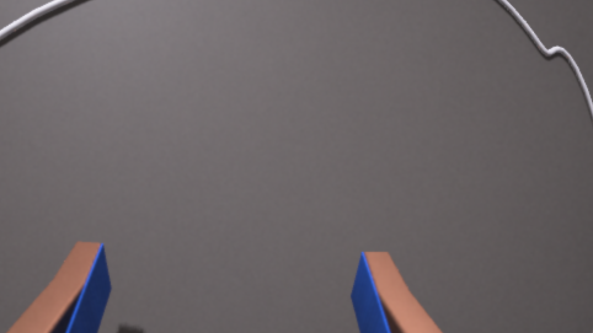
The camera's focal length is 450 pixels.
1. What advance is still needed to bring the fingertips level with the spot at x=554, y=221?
The spot at x=554, y=221: 7.0 centimeters.
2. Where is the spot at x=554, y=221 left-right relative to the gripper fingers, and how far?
Looks like 18.8 centimeters to the right.
